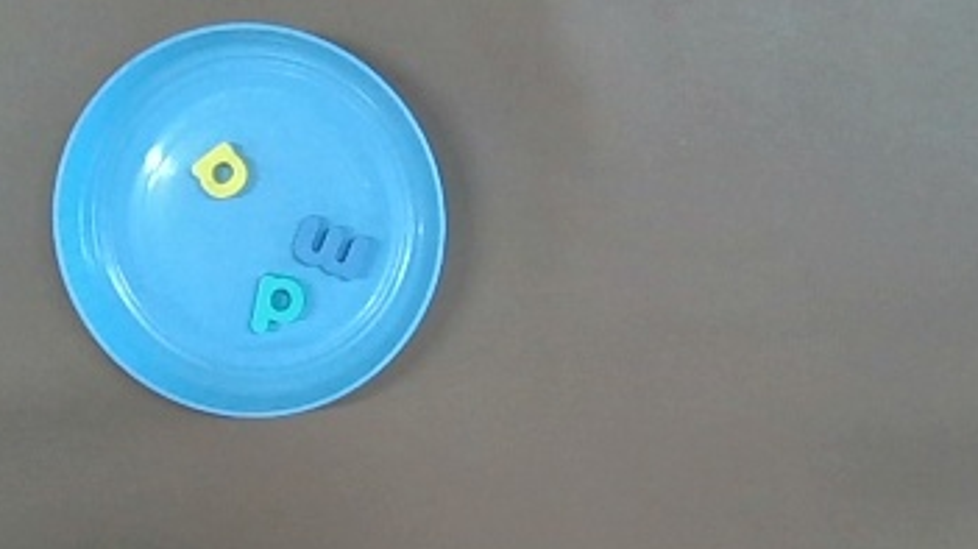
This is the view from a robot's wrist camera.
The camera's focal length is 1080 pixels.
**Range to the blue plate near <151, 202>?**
Close to 55.9 cm.

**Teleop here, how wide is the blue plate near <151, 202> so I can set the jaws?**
Best guess: 19.6 cm.

